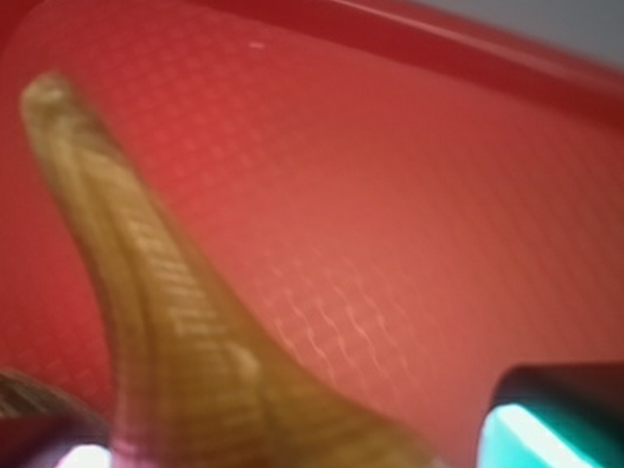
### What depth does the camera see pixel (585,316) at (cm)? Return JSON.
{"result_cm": 18.8}

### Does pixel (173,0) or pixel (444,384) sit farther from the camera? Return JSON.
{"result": "pixel (173,0)"}

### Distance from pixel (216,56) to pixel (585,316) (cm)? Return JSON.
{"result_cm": 16.5}

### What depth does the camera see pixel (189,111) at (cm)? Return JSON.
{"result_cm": 19.8}

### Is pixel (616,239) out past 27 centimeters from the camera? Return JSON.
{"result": false}

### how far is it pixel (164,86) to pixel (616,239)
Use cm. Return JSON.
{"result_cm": 17.7}

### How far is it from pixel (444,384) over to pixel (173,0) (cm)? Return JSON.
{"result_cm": 17.6}

